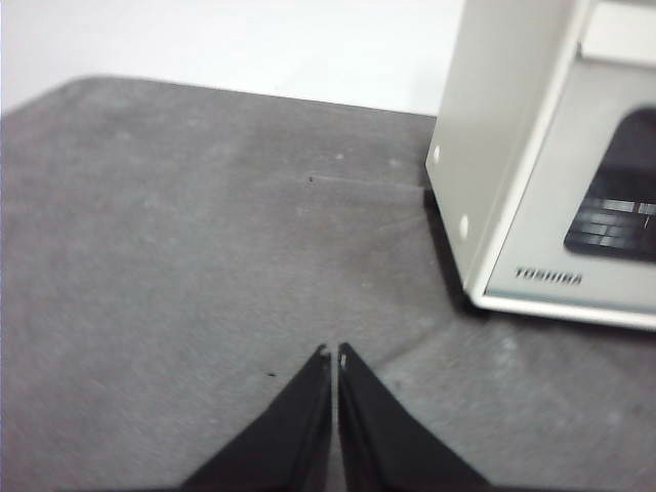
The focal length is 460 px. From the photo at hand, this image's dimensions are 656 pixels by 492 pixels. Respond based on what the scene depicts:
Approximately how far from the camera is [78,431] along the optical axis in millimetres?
214

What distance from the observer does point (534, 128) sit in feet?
0.750

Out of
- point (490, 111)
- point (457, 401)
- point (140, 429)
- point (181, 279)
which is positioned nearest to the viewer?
point (140, 429)

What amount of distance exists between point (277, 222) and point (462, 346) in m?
0.178

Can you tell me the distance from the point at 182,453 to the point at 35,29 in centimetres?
64.5

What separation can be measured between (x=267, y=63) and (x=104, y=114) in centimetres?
22.4

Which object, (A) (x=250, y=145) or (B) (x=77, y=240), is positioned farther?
(A) (x=250, y=145)

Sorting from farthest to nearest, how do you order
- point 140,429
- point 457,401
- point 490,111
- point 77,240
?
point 77,240, point 490,111, point 457,401, point 140,429

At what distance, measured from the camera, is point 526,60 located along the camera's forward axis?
9.67 inches

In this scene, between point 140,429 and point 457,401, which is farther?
point 457,401

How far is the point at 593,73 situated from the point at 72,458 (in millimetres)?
284

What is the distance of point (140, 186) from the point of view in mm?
407

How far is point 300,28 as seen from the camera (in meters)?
0.613

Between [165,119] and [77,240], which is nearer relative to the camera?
[77,240]

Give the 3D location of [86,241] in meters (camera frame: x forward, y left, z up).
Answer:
(0.332, 0.177, 0.004)

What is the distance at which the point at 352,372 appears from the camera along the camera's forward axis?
0.100 metres

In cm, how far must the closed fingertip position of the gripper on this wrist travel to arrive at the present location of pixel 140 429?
13.8

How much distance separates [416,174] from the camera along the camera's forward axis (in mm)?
499

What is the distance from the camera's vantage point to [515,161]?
0.246 m

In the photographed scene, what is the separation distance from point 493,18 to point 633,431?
0.847ft

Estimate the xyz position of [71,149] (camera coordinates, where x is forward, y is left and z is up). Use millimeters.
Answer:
(450, 254, 94)

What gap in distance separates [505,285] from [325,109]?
0.444 metres

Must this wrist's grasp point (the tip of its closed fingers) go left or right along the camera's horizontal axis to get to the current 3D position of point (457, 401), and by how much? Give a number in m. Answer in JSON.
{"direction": "right", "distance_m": 0.067}

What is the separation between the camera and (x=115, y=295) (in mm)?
290

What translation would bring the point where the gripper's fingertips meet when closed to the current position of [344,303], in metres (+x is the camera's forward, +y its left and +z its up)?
(0.178, -0.006, -0.012)

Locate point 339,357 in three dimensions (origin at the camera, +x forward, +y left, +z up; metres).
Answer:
(0.107, -0.001, -0.026)

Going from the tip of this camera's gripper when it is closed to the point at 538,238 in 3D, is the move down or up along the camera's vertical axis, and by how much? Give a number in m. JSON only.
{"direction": "up", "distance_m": 0.031}
